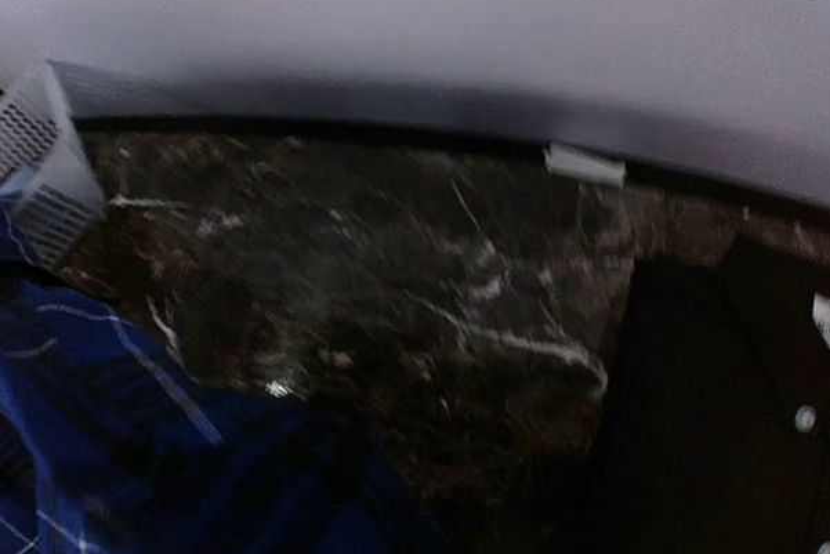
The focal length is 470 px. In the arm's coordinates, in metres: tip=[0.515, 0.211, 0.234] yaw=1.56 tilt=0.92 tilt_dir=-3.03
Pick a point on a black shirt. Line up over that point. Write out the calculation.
Black shirt: pixel (735, 488)
Spot straight below the gripper: (478, 506)
Gap right in the picture: about 0.144 m
Gap up in the picture: about -0.006 m (measured in the arm's xy plane; from this camera angle, the point appears above the landing spot)
Picture right, in the arm's axes = (cos(yaw), sin(yaw)) = (cos(1.56), sin(1.56)) = (0.011, 1.000)
Picture up, in the arm's axes = (-sin(yaw), cos(yaw)) = (-1.000, 0.011)
Move = gap right * picture right + gap up * picture up = 0.144 * (0.011, 1.000) + (-0.006) * (-1.000, 0.011) = (0.008, 0.144) m
New position = tip + move = (0.515, 0.211) + (0.008, 0.144) = (0.523, 0.355) m
Distance to move = sqrt(0.008^2 + 0.144^2) = 0.144 m
Lined up before moving (within 0.02 m)? 0.144 >= 0.02, so no
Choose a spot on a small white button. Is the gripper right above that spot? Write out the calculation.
Small white button: pixel (805, 416)
Spot straight below the gripper: (478, 506)
Gap right in the picture: about 0.198 m
Gap up in the picture: about 0.026 m
Picture right, in the arm's axes = (cos(yaw), sin(yaw)) = (cos(1.56), sin(1.56)) = (0.011, 1.000)
Picture up, in the arm's axes = (-sin(yaw), cos(yaw)) = (-1.000, 0.011)
Move = gap right * picture right + gap up * picture up = 0.198 * (0.011, 1.000) + 0.026 * (-1.000, 0.011) = (-0.024, 0.198) m
New position = tip + move = (0.515, 0.211) + (-0.024, 0.198) = (0.491, 0.409) m
Distance to move = sqrt((-0.024)^2 + 0.198^2) = 0.199 m
Lined up (within 0.02 m)? 0.199 >= 0.02, so no
